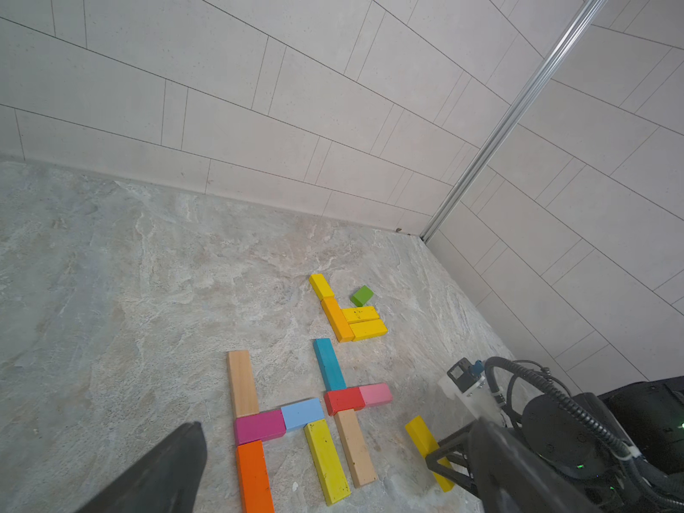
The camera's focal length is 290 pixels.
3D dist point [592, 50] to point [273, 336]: 102 centimeters
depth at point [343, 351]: 51 centimeters
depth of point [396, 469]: 40 centimeters
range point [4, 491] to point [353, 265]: 60 centimeters
